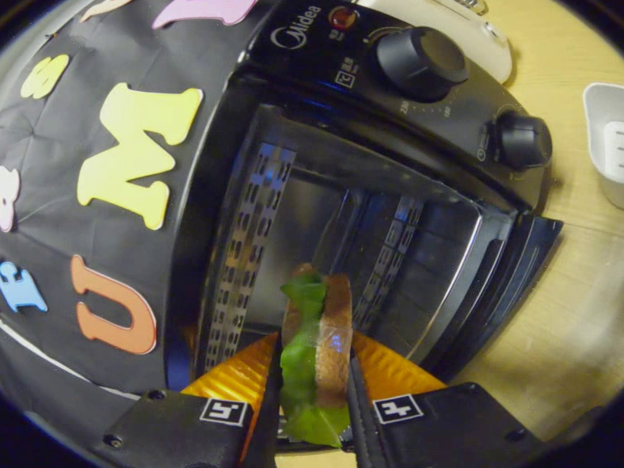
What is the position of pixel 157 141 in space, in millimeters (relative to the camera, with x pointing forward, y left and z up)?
(440, 334, 229)

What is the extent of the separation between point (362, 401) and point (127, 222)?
0.604 meters

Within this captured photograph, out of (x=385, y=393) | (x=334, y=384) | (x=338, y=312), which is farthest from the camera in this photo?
(x=338, y=312)

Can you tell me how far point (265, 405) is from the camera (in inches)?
2.75

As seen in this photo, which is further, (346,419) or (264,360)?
(264,360)

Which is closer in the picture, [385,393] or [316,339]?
[385,393]

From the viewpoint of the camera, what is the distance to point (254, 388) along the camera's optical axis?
0.080m

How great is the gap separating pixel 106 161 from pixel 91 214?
15.2 centimetres

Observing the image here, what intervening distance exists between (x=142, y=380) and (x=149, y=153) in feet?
2.657

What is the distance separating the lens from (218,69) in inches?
15.95

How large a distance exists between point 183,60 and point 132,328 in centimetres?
79.1

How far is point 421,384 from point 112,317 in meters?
0.772

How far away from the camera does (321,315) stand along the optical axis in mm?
119

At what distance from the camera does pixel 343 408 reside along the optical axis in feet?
0.284

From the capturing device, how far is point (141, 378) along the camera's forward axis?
1.862 ft

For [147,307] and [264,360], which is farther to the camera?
[147,307]

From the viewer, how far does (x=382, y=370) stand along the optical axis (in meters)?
0.092

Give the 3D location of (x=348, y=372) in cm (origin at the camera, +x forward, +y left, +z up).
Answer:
(9.7, -1.7, -7.0)

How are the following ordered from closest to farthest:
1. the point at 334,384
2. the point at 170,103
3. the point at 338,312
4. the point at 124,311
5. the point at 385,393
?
the point at 385,393 → the point at 334,384 → the point at 338,312 → the point at 170,103 → the point at 124,311

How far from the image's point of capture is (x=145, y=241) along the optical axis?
487 mm

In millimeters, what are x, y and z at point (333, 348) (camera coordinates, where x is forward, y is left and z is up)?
(106, -10, -60)

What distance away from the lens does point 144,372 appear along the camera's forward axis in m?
0.567

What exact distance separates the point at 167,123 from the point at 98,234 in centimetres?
34.8
